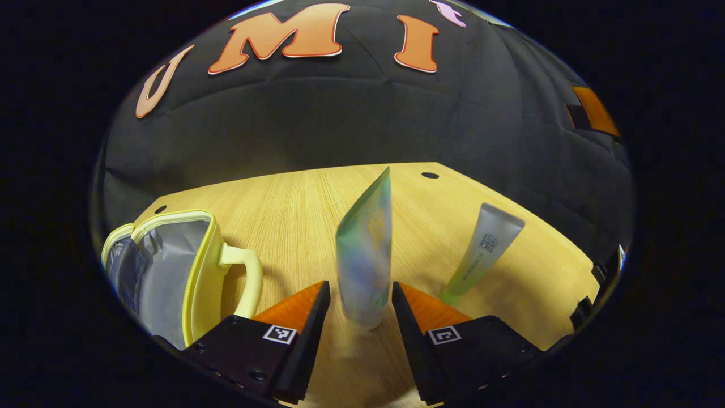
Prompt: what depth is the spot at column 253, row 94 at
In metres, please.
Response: 0.310

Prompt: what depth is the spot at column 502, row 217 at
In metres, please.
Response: 0.097

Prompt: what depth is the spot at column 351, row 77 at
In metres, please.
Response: 0.374

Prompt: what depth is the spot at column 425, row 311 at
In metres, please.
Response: 0.088

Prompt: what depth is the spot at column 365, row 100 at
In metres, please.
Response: 0.437

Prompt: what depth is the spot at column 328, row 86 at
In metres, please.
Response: 0.375

